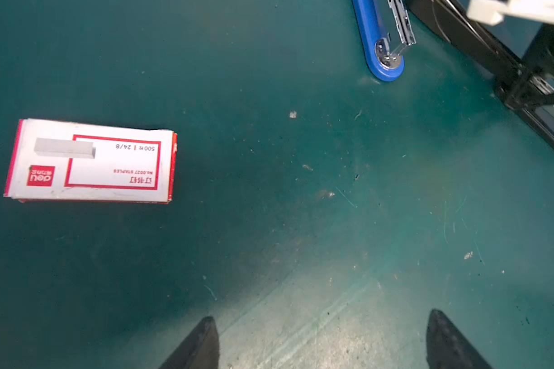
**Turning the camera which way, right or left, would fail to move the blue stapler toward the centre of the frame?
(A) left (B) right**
(A) left

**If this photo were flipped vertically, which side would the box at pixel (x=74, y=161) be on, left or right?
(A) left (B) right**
(A) left

